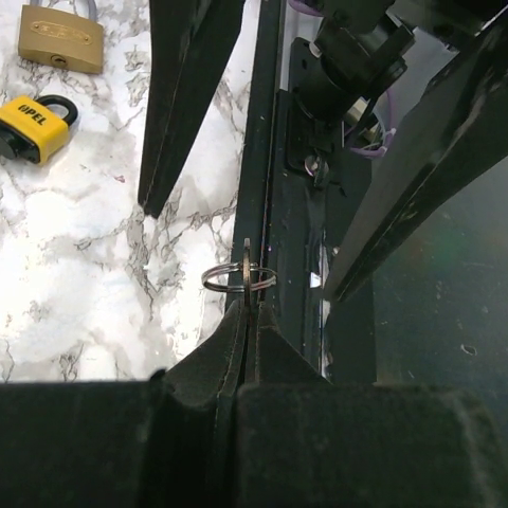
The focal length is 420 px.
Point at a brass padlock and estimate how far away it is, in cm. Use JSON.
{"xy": [60, 39], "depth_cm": 36.0}
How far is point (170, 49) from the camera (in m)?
0.086
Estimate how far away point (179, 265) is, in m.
0.357
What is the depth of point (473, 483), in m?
0.029
